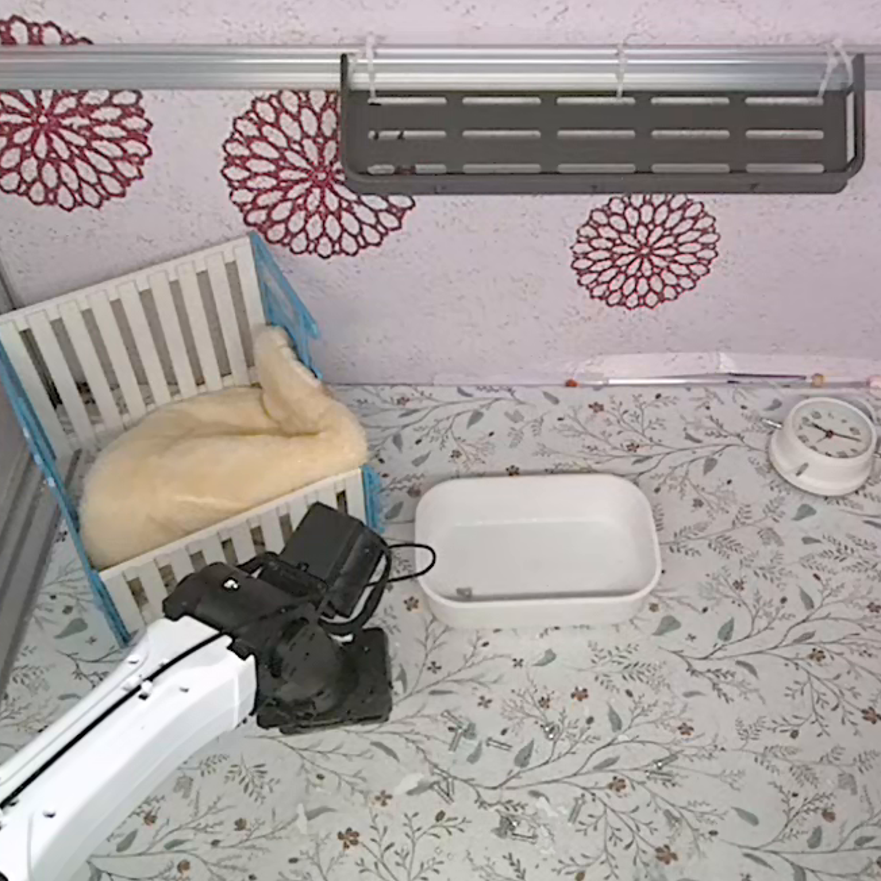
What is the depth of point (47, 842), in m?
0.451
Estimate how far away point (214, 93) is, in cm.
99.3
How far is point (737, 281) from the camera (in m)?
1.186
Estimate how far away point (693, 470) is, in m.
1.162
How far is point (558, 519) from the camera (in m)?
1.113
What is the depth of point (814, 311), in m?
1.215
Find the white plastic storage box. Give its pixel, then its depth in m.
(601, 535), 1.079 m
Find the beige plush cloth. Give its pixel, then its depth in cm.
(173, 468), 103.5 cm
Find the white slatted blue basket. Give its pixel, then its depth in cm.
(76, 368), 107.5 cm
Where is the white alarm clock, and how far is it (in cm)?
(826, 443), 113.3 cm
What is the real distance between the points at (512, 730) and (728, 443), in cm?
44.9
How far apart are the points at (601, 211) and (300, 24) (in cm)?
37.2
